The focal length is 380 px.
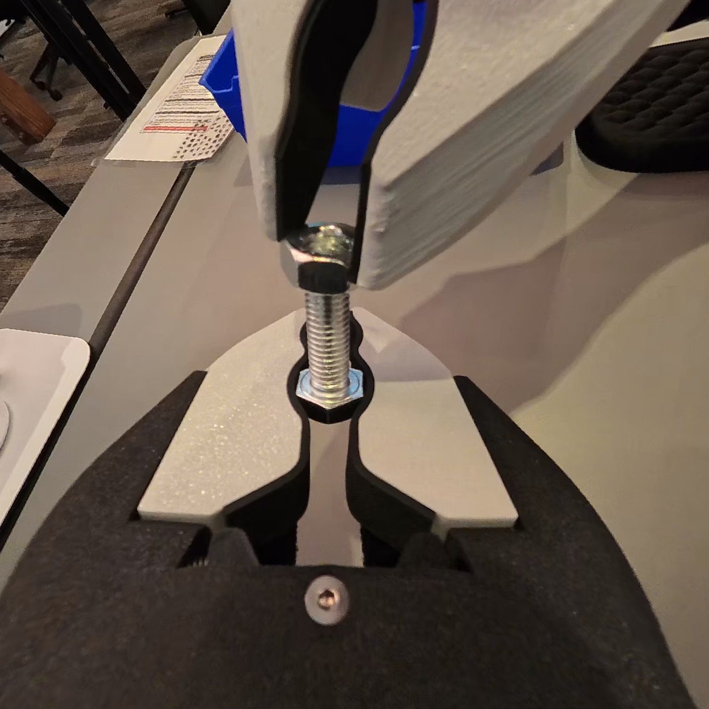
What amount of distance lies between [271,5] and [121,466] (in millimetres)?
84

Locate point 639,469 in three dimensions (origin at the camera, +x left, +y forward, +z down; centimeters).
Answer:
(-14.8, 21.2, 5.9)

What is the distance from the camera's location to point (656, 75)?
0.965 feet

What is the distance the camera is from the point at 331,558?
225 mm

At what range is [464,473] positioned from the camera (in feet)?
0.24

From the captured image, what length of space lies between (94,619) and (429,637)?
42 millimetres

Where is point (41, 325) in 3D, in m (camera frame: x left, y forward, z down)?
(0.329, 0.372, -0.031)

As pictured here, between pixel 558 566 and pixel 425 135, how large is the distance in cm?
6.6

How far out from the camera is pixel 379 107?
0.10 metres

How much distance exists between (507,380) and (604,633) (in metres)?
0.20

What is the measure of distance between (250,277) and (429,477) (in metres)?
0.30

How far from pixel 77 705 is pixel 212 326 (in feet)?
0.99

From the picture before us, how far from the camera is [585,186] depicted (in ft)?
0.96

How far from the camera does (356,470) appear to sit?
73 millimetres

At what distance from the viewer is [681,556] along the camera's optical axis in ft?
0.64

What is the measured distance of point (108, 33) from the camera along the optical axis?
2.74 meters

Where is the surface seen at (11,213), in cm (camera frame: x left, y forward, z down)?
(191.7, 193.7, -78.9)

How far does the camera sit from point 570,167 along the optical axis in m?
0.30
